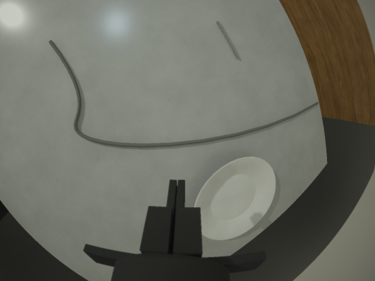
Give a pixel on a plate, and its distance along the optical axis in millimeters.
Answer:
[235,198], 300 millimeters

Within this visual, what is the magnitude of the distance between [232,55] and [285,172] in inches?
10.64

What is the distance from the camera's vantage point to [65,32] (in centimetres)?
16.6

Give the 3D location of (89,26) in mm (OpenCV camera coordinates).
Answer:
(-138, -161, 176)

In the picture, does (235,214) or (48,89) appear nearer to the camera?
(48,89)

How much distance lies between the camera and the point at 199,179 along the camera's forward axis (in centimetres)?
27.3

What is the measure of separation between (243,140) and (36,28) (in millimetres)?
391

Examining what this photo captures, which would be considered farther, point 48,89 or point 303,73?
point 303,73

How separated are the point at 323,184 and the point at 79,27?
2476 mm

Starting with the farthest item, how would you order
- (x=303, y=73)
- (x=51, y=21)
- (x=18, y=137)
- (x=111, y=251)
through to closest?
(x=303, y=73)
(x=18, y=137)
(x=51, y=21)
(x=111, y=251)

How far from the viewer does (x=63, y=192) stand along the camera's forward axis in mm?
212

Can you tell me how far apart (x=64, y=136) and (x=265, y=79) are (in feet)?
1.111

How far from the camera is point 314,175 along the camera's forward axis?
38.5cm

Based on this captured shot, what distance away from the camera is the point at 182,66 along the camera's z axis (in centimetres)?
22.8

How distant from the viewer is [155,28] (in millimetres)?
205

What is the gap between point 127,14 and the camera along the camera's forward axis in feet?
0.616

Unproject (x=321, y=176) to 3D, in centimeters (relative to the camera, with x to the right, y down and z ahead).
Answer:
(158.7, 42.0, 156.7)

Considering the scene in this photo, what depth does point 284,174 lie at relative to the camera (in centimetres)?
33.6
